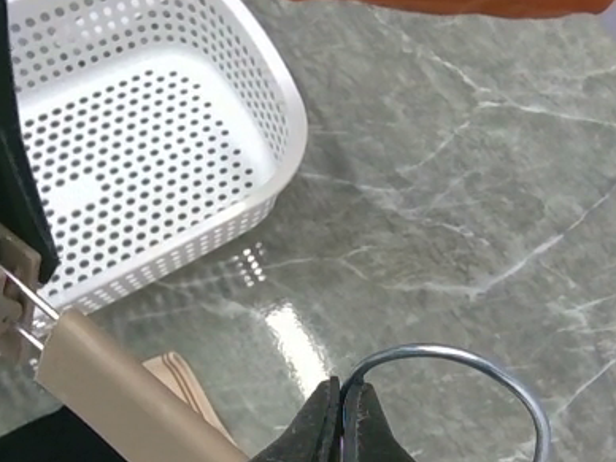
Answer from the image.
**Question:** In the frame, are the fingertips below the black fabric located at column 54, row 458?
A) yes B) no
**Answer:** B

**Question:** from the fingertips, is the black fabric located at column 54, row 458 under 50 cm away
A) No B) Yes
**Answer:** B

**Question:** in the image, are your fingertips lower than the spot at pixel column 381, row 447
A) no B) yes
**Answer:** A

